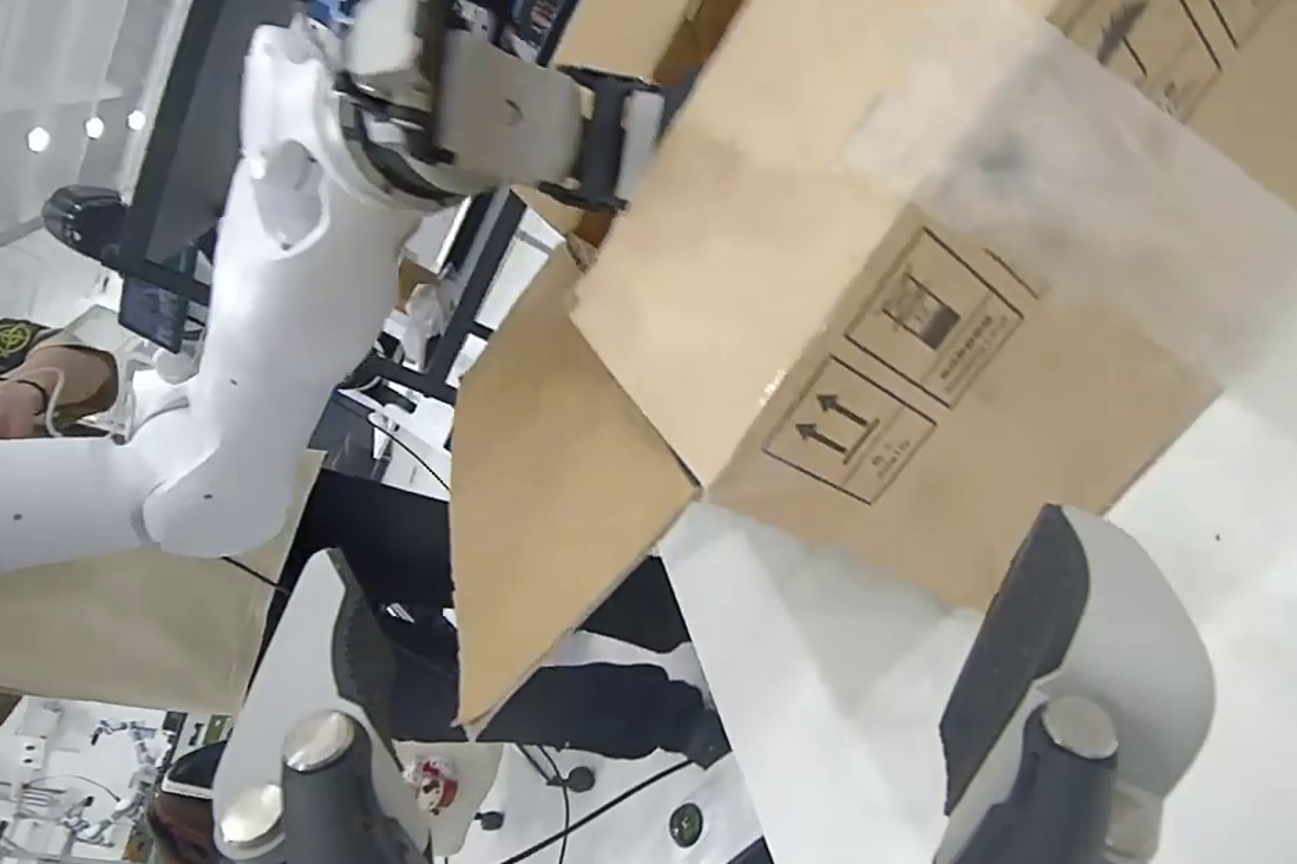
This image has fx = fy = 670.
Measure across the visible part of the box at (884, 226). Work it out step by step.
Physical span ≈ 21.4 cm
Edge pixels: (683, 110), (1201, 409)
Span in the image = √((1201 - 683)² + (409 - 110)²) = 598 px
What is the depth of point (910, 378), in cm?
18.9
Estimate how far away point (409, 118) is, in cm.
21.7
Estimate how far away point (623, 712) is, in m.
1.063
